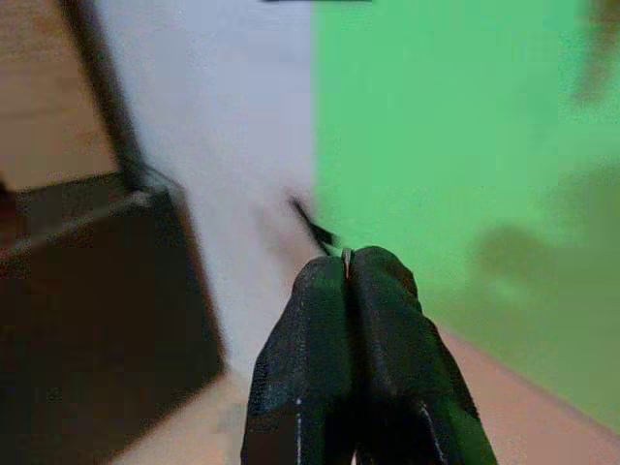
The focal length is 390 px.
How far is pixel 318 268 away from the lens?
0.274ft

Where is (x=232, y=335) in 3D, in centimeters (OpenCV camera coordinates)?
(-15.8, 21.5, 79.1)

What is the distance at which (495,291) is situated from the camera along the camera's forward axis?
0.264 meters

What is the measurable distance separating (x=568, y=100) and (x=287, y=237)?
30.7 centimetres

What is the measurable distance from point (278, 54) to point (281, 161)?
0.100m

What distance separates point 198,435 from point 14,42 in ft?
2.413

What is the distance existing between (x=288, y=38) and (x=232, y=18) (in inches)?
3.02

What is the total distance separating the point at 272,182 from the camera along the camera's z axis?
1.359ft

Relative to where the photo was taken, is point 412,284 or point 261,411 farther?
point 412,284

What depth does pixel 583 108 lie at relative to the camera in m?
0.181

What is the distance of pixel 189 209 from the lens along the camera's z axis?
0.652 metres

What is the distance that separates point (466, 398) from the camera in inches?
2.37

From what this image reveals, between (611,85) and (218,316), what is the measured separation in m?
0.743

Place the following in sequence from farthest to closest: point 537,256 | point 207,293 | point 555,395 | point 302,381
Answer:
point 207,293, point 555,395, point 537,256, point 302,381

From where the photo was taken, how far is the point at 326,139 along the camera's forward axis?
1.060ft

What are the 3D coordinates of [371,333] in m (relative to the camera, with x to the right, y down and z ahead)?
(0.010, 0.017, 0.065)

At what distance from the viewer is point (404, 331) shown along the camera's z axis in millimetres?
65

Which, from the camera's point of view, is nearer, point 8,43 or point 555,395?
point 555,395

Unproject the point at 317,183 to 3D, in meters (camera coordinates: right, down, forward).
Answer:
(0.007, -0.042, 0.358)

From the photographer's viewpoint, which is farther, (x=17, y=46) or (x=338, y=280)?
(x=17, y=46)

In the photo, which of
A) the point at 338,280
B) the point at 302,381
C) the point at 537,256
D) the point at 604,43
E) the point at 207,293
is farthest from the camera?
the point at 207,293

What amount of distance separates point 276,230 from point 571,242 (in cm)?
30.3

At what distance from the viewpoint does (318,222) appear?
38.3 cm
